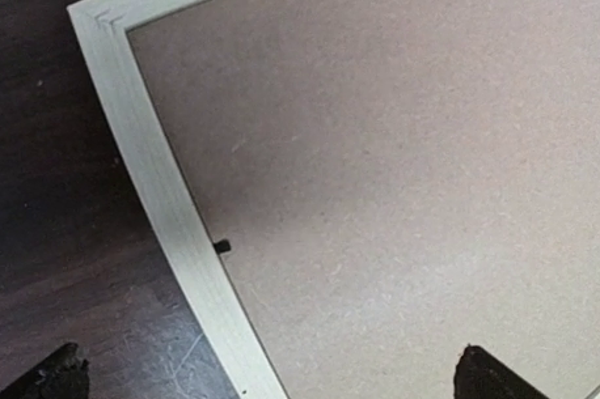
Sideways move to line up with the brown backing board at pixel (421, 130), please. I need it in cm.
7.2 centimetres to the right
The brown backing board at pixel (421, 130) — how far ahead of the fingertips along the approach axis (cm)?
12.9 centimetres
